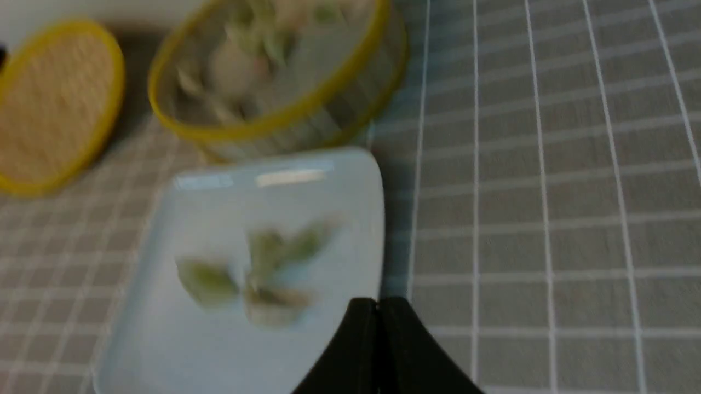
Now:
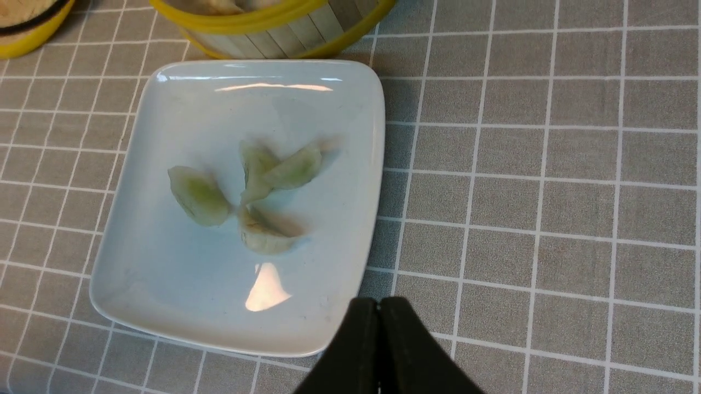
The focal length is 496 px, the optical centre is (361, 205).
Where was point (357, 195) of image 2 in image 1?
[362, 263]
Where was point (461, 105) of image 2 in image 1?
[457, 174]
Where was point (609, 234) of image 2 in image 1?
[623, 267]
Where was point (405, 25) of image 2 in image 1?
[397, 115]
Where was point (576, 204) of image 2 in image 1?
[583, 243]
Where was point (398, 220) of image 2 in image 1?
[405, 281]
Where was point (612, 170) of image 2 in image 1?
[612, 207]
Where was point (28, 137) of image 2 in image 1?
[50, 258]
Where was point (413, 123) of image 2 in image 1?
[412, 197]
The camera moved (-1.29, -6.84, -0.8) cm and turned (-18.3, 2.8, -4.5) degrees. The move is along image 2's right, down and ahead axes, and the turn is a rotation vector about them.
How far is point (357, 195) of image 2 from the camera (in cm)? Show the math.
Same point in image 1: (362, 263)
Lens distortion: small
With the camera's turn undone = (362, 263) rotated by (18.3, -2.8, 4.5) degrees = (339, 102)
Disparity in y = 102 − 195 = -93 px
Pixels from centre = 102 − 205 = -103 px
Depth = (focal length × move down − pixels from centre × move ahead) / disparity = (496 × (-6.84) − (-103) × (-0.8)) / (-93) = (-3392.64 − 82.4) / (-93) = -3475.04 / (-93) = 37.4 cm
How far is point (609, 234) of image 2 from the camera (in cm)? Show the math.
Same point in image 1: (623, 267)
Lens distortion: small
With the camera's turn undone = (623, 267) rotated by (18.3, -2.8, 4.5) degrees = (595, 127)
Disparity in y = 127 − 234 = -107 px
Pixels from centre = 127 − 205 = -78 px
Depth = (focal length × move down − pixels from centre × move ahead) / disparity = (496 × (-6.84) − (-78) × (-0.8)) / (-107) = (-3392.64 − 62.4) / (-107) = -3455.04 / (-107) = 32.3 cm
